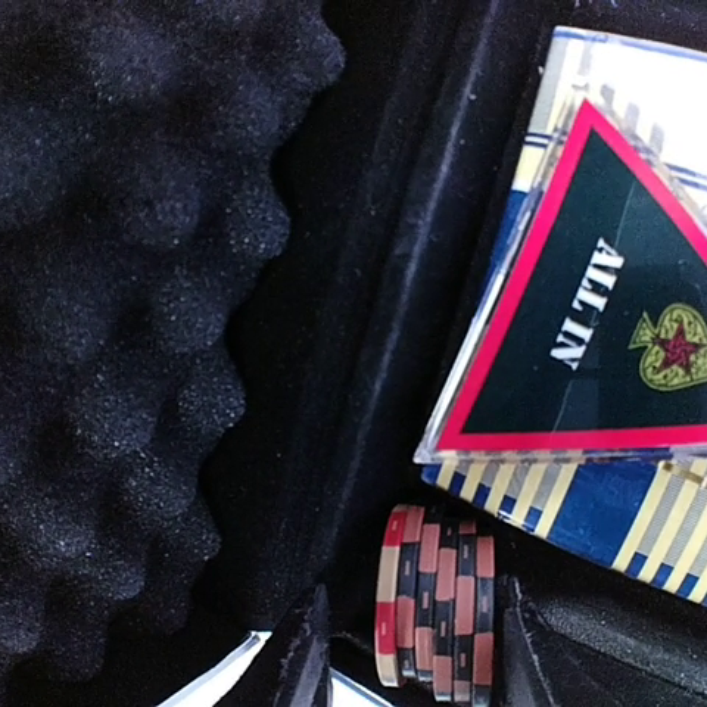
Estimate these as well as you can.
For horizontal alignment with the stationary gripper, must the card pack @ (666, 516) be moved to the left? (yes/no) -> Yes.
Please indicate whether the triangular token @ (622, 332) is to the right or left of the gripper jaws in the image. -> right
